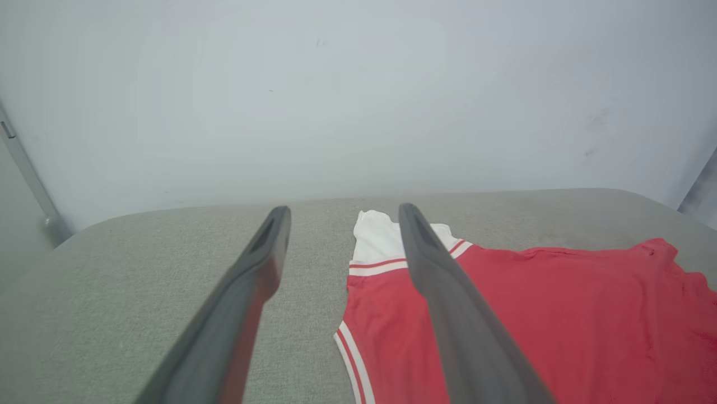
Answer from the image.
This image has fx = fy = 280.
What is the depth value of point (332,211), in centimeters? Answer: 45.8 centimeters.
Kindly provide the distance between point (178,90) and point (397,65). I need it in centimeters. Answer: 45.9 centimeters.
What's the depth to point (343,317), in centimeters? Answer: 26.7 centimeters.
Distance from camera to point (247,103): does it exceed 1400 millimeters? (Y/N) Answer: N.
